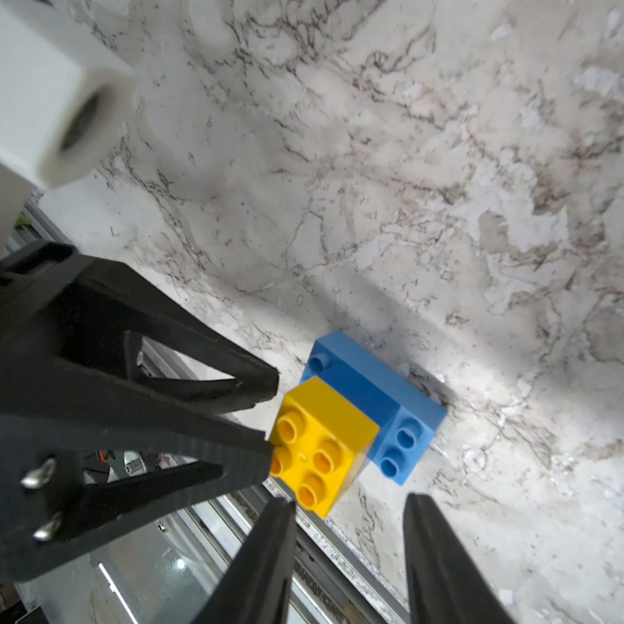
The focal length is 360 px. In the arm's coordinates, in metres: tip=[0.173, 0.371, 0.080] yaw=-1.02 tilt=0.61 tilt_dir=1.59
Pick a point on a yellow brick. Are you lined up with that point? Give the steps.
Yellow brick: pixel (321, 435)
Spot straight below the gripper: (412, 435)
Gap right in the image ≈ -0.020 m
Gap up in the image ≈ 0.009 m
Image right, in the arm's axes = (cos(yaw), sin(yaw)) = (cos(-1.02), sin(-1.02)) = (0.523, -0.852)
Image up, in the arm's axes = (-sin(yaw), cos(yaw)) = (0.852, 0.523)
Move = gap right × image right + gap up × image up = -0.020 × (0.523, -0.852) + 0.009 × (0.852, 0.523) = (-0.003, 0.022) m
New position = tip + move = (0.173, 0.371) + (-0.003, 0.022) = (0.170, 0.393) m
Distance to move = √((-0.003)² + 0.022²) = 0.022 m
Lined up (within 0.02 m)? 0.022 ≥ 0.02, so no
